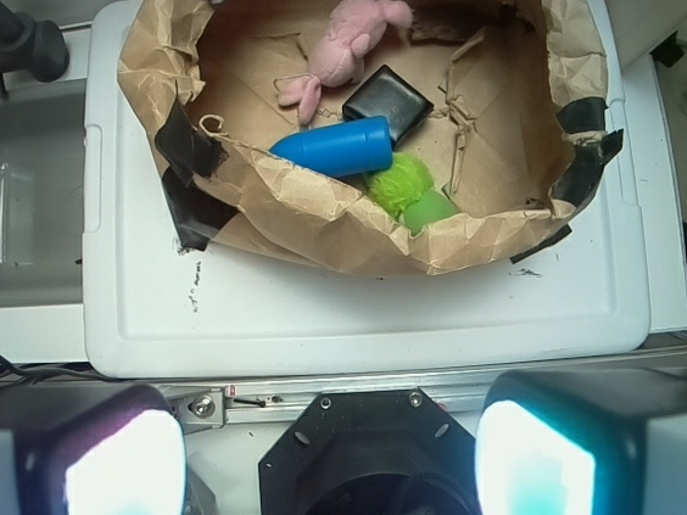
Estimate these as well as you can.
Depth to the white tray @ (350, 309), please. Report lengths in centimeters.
30.3 centimeters
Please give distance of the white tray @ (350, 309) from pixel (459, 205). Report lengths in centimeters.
11.6 centimeters
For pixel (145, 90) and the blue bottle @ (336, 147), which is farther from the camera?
The blue bottle @ (336, 147)
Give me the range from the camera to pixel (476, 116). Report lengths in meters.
0.321 meters
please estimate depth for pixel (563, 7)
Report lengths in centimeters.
21.8 centimeters
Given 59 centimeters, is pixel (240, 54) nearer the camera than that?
Yes
